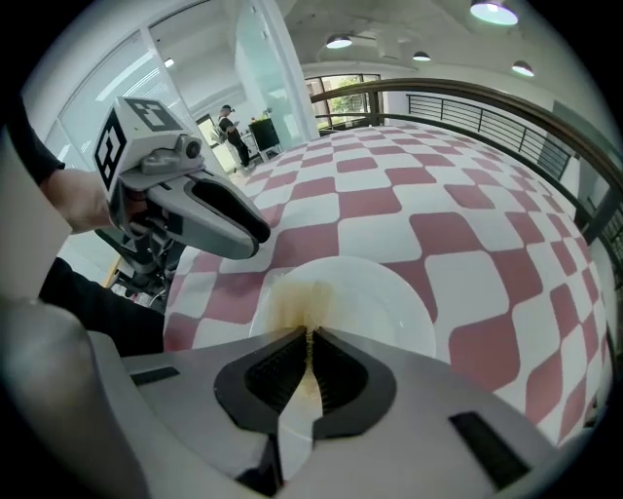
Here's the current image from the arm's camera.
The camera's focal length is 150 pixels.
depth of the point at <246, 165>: 270.0 centimetres
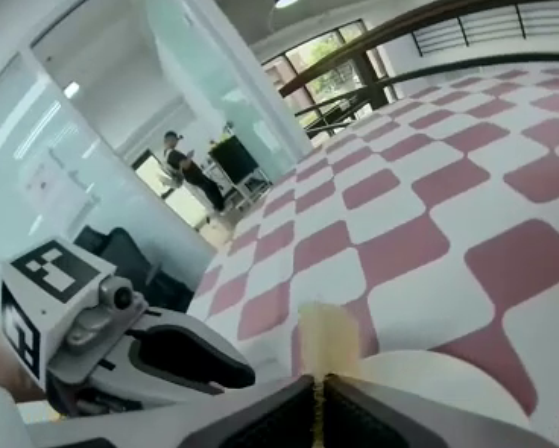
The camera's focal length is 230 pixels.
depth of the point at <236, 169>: 246.4 centimetres
